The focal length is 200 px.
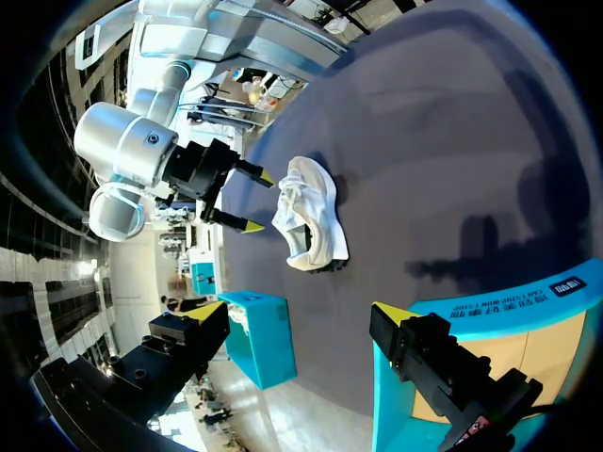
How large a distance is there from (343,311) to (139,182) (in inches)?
18.41

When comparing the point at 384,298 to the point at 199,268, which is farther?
the point at 199,268

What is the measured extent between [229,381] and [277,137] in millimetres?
6403

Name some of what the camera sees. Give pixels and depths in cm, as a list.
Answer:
- white shoe (311, 222): 38.2 cm

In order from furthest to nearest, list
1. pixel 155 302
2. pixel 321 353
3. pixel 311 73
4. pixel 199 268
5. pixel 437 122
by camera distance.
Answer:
1. pixel 155 302
2. pixel 199 268
3. pixel 311 73
4. pixel 321 353
5. pixel 437 122

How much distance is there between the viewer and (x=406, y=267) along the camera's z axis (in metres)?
0.307

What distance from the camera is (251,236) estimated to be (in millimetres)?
815

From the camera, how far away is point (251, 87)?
2.046 metres

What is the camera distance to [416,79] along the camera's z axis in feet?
0.835

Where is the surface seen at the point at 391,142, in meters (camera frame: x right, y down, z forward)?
(0.174, -0.168, 0.324)

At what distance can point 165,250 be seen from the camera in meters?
6.278

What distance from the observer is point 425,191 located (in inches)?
10.98

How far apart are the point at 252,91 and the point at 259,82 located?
15.7 centimetres

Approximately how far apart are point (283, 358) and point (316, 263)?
389 millimetres

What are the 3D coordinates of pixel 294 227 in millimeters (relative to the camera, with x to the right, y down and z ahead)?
(-12, -7, 434)

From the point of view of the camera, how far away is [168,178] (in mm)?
238

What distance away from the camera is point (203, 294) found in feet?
4.901

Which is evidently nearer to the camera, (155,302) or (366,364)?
(366,364)
